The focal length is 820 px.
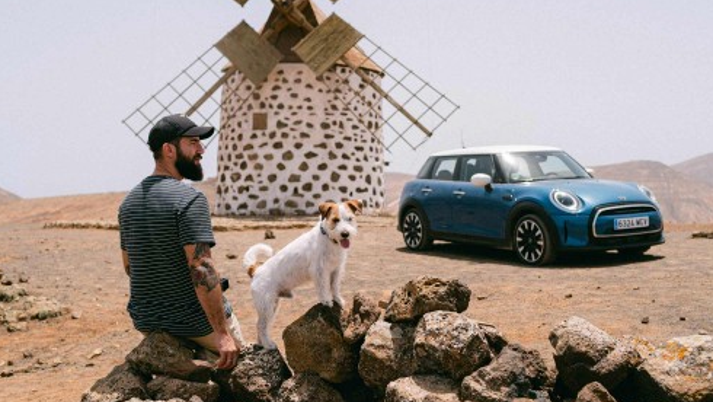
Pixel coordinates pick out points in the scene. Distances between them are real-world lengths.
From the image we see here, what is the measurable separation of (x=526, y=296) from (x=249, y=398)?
4.23 metres

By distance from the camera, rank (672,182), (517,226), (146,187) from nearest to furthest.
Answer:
(146,187), (517,226), (672,182)

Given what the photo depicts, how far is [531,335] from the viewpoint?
24.3 feet

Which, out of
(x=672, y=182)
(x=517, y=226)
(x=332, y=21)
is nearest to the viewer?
(x=517, y=226)

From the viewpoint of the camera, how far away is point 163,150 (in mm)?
5314

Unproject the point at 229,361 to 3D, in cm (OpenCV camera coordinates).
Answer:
(-86, 109, 557)

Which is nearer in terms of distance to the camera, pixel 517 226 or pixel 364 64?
pixel 517 226

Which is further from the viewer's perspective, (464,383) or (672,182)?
(672,182)

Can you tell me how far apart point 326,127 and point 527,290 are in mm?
13481

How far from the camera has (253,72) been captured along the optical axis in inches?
868

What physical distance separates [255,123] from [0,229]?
290 inches

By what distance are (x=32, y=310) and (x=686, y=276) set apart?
27.5ft

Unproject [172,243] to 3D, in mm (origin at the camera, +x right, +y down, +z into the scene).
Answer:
(-1211, 281, 5360)

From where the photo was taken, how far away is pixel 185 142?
5326 mm

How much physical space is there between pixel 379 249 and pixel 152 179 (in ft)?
30.6

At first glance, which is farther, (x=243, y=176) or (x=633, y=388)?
(x=243, y=176)

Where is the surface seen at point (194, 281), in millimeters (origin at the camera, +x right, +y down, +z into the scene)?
(-1027, 509, 5173)

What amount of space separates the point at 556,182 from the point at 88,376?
7126mm

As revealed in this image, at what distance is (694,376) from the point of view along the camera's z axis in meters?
5.35

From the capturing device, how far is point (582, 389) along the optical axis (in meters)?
5.42

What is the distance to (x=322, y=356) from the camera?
612 cm

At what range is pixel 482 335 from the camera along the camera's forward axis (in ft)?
19.0

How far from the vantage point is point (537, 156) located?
1278 centimetres
